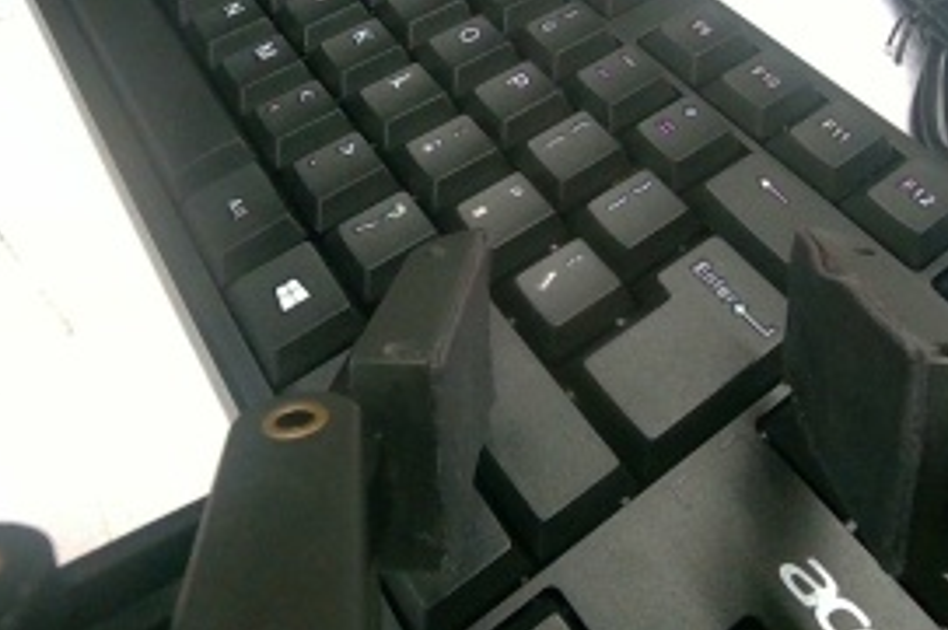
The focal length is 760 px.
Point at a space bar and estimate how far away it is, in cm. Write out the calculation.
Pixel: (173, 106)
Endpoints: (105, 65), (169, 29)
Span in pixels = sqrt((169 - 105)^2 + (65 - 29)^2) = 73 px
Physical span: about 1.6 cm
Distance = focal length * physical span / span in pixels = 760 * 1.6 / 73 = 16.7 cm
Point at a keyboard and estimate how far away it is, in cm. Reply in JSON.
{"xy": [390, 61], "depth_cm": 16.1}
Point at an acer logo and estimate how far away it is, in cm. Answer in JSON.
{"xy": [844, 624], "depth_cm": 10.0}
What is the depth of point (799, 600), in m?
0.102
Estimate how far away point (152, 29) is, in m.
0.173
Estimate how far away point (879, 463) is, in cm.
7.5
